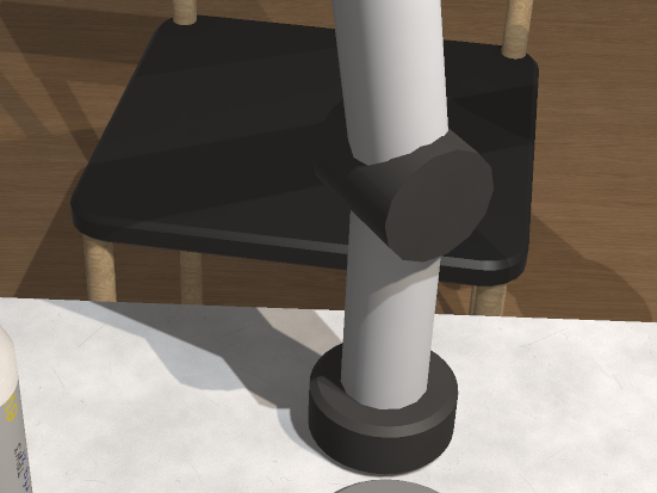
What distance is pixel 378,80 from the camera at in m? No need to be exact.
0.63m.
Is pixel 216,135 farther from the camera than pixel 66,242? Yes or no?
No.
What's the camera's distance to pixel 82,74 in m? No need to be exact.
2.45m.
